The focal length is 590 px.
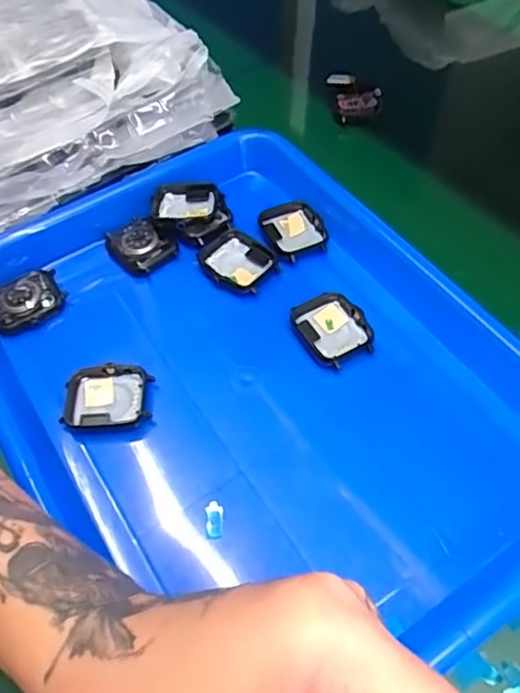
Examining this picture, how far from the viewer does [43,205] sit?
0.380 meters

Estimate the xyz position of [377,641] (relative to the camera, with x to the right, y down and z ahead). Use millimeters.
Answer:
(26, 66, 133)

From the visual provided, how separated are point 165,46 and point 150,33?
0.076 ft

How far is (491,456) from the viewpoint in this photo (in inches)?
11.69

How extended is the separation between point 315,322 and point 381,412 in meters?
0.067

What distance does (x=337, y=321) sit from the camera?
13.77 inches

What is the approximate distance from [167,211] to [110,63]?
0.095 metres

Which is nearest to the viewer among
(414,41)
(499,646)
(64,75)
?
(499,646)

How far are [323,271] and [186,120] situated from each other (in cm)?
13.7

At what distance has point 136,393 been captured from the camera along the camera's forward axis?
1.061 ft

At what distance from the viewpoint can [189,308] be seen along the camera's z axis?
0.359 m

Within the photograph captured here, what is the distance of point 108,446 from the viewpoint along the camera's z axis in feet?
1.035

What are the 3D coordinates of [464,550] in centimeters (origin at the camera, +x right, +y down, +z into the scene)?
(9.7, 9.7, 27.9)

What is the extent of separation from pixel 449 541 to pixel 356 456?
0.199ft

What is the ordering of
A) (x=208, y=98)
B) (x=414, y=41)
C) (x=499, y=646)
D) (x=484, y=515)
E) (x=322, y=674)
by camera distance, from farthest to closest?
(x=414, y=41) → (x=208, y=98) → (x=484, y=515) → (x=499, y=646) → (x=322, y=674)

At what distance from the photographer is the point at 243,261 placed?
1.243 feet

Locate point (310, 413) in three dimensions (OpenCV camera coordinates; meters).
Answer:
(0.028, 0.037, 0.325)

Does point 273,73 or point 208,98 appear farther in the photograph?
point 273,73

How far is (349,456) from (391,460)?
22 millimetres

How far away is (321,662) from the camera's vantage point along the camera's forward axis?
129mm

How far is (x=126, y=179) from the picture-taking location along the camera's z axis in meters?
0.395

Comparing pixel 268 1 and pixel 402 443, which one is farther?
pixel 268 1
